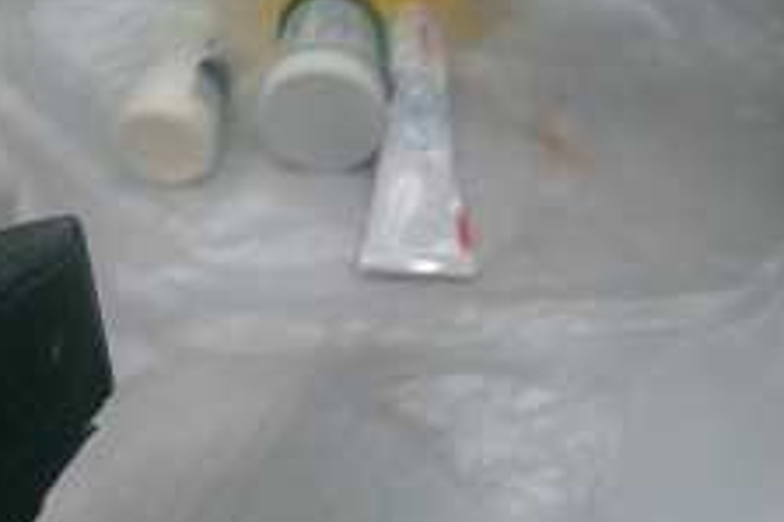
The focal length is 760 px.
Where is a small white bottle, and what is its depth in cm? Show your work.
Position in the image: (169, 124)
Opposite edges: (135, 84), (227, 107)
Apparent span = sqrt((227 - 135)^2 + (107 - 84)^2) = 95 px
True span ≈ 3.0 cm
Distance = focal length * true span / apparent span = 760 * 3.0 / 95 = 24.0 cm
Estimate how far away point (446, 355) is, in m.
0.213
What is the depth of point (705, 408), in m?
0.210
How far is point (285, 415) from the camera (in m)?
0.197
